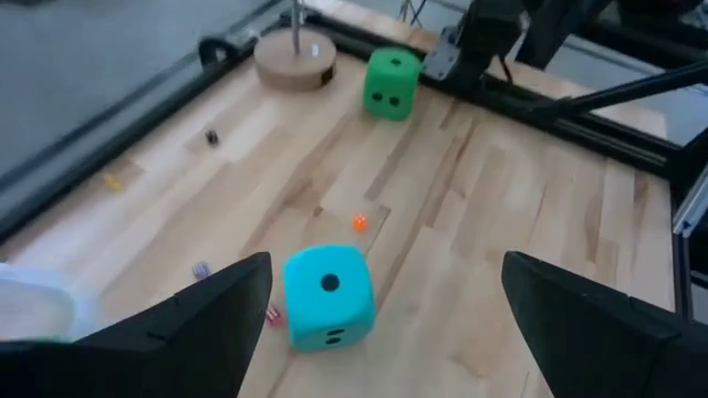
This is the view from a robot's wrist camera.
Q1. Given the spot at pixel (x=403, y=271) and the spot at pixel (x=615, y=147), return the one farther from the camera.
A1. The spot at pixel (x=615, y=147)

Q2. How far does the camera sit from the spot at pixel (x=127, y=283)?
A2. ~38.7 cm

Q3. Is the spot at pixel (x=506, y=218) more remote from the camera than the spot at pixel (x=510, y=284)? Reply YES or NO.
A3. YES

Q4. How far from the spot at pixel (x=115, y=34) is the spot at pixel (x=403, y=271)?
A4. ~208.7 cm

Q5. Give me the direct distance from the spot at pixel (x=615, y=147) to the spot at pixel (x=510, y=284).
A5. ~60.9 cm

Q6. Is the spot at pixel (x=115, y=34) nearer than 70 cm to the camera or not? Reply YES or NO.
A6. NO

